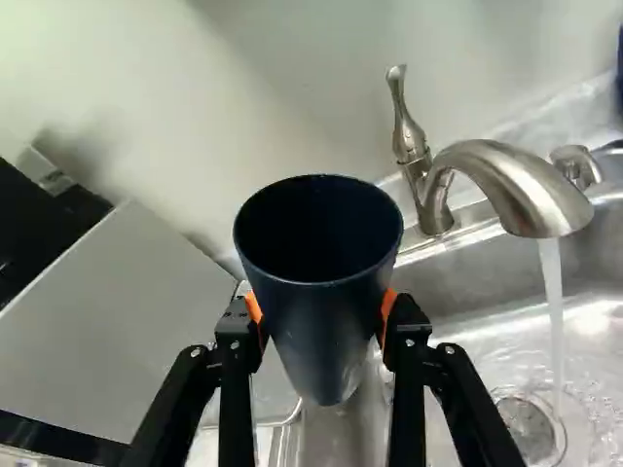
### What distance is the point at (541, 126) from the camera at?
14.8 inches

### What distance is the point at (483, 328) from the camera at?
17.9 inches

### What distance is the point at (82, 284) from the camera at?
13.1 inches

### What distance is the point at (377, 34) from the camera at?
13.1 inches

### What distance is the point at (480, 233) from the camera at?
14.8 inches

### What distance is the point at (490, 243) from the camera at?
14.8 inches

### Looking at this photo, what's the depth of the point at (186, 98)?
15.6 inches

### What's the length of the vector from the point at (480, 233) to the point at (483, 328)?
8.1 inches

